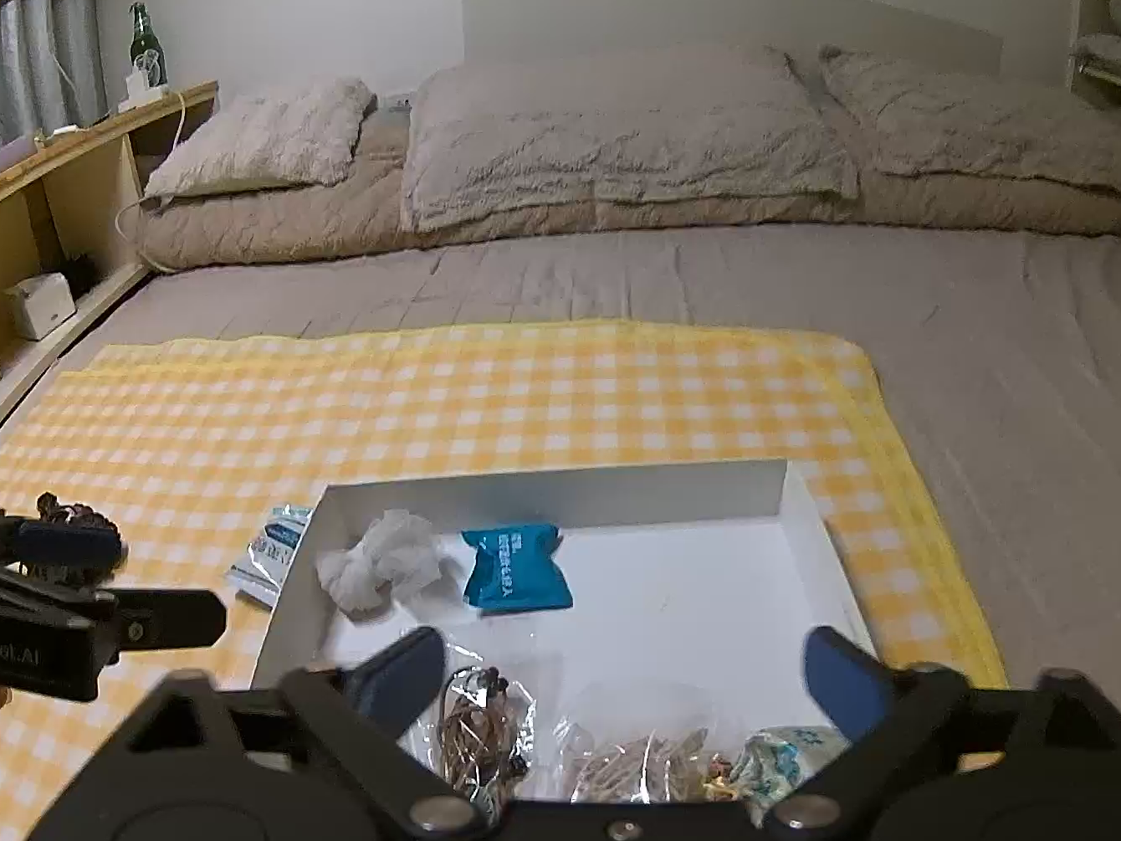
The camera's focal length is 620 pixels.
Of the grey bed sheet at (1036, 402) and the blue packet at (517, 569), the camera is farther from the grey bed sheet.
The blue packet at (517, 569) is approximately 55 mm in width.
Going straight from the blue-white packet at (270, 552) to the white shallow box at (550, 494) covers 205 mm.
